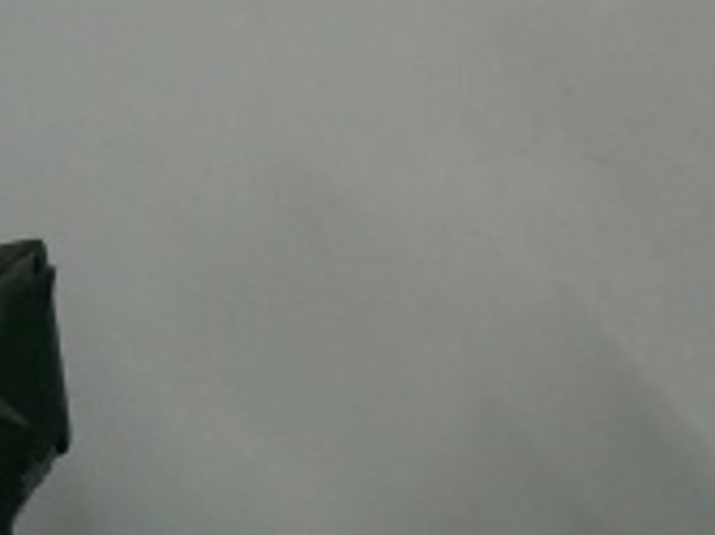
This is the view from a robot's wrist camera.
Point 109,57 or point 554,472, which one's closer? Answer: point 554,472
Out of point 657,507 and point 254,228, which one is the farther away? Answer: point 254,228
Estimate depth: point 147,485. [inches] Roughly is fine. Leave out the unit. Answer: 6
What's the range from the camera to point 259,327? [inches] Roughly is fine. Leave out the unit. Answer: 6
